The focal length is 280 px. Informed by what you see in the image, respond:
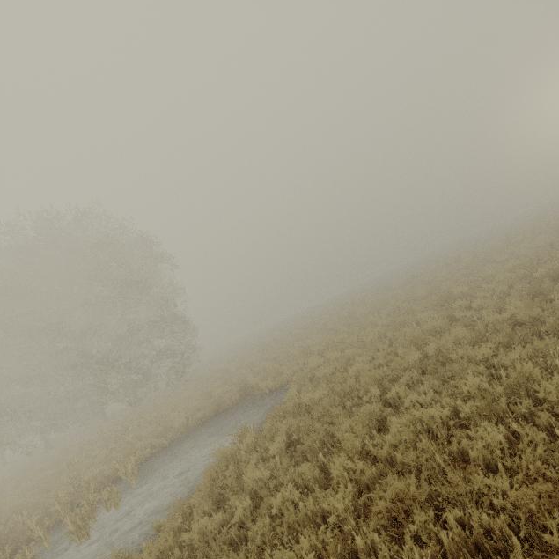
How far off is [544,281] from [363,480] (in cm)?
942

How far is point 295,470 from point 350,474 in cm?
116

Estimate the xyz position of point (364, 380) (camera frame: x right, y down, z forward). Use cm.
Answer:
(221, 263, 729)

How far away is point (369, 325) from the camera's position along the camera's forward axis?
14.7m

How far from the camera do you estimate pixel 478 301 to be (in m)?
9.74

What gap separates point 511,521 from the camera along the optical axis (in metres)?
2.94

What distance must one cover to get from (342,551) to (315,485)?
155 cm

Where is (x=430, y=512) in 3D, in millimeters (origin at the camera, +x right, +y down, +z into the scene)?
(1784, 2753, 3315)

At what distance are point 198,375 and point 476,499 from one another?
25.2 meters

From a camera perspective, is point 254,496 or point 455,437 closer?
point 455,437

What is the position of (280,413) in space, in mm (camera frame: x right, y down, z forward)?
(24, 3603, 7558)

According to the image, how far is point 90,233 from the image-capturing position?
22900 millimetres

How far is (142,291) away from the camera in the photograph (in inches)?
802

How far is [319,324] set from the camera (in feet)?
77.6

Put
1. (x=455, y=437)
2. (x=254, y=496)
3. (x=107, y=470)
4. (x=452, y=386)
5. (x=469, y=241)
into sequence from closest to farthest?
(x=455, y=437)
(x=254, y=496)
(x=452, y=386)
(x=107, y=470)
(x=469, y=241)

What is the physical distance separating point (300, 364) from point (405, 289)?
12.6 metres

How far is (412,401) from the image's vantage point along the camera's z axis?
20.1ft

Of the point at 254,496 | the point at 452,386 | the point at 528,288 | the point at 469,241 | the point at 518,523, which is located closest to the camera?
the point at 518,523

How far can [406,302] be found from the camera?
16.7 metres

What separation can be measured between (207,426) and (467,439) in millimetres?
10040

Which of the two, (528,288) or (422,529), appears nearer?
(422,529)

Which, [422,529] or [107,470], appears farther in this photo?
[107,470]
